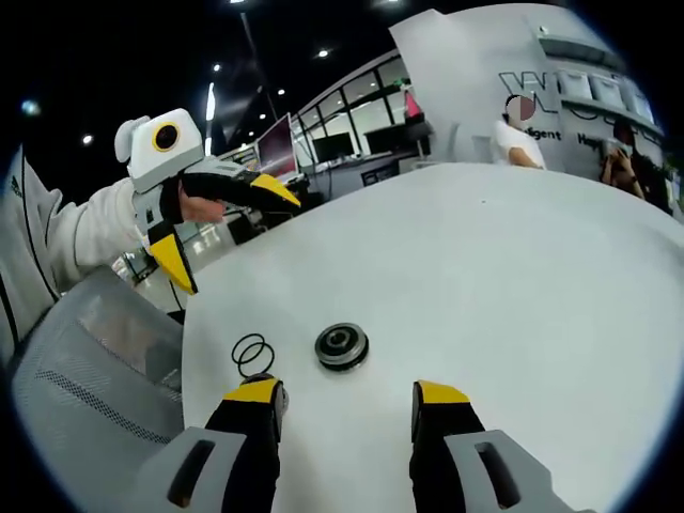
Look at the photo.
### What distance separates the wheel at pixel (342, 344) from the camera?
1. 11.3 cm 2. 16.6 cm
2

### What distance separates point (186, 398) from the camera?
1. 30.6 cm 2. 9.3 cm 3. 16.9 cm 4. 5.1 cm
3

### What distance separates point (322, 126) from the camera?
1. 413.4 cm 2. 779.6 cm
1

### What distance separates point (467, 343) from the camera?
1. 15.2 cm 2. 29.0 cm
1

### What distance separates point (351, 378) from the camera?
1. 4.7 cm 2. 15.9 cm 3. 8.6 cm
2

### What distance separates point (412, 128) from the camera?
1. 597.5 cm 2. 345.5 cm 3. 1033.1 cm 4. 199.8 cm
4

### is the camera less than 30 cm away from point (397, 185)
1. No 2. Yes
1

